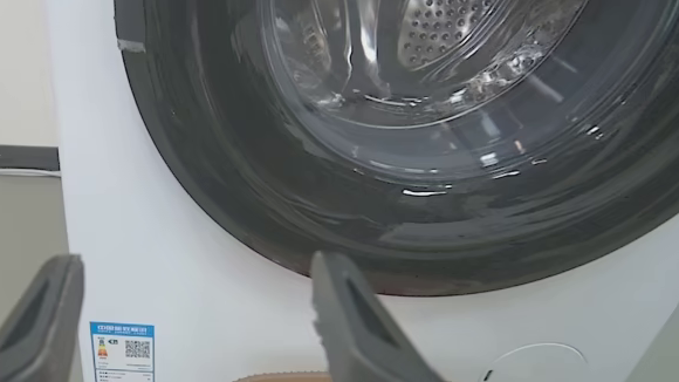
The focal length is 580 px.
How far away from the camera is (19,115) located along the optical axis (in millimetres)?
933

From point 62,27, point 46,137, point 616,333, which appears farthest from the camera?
point 46,137

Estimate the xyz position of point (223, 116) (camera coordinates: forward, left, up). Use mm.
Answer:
(441, 91, 58)

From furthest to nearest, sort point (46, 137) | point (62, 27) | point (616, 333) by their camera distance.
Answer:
point (46, 137) > point (616, 333) > point (62, 27)

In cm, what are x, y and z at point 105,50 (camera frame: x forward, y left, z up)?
(40.7, 17.5, 10.7)

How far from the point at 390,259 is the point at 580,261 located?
157mm

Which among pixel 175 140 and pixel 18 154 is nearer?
pixel 175 140

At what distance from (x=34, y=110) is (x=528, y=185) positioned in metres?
0.815

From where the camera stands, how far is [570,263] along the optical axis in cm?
53.9

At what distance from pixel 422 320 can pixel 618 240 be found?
18.9 cm

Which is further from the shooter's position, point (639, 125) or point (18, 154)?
point (18, 154)

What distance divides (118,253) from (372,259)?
233 mm

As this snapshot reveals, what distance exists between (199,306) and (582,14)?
0.419 metres

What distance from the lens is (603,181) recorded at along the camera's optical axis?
1.675 feet

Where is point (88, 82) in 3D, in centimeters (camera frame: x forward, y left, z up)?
(41.8, 19.4, 8.5)

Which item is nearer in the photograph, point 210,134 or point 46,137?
point 210,134

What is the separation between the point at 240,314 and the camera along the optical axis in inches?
22.74

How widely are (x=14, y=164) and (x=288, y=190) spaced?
75.2 cm

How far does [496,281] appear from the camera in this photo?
1.780 feet

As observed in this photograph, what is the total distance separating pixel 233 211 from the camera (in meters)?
0.477

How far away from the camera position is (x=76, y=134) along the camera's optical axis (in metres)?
0.440

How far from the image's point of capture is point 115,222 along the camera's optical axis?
494mm

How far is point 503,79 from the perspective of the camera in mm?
529
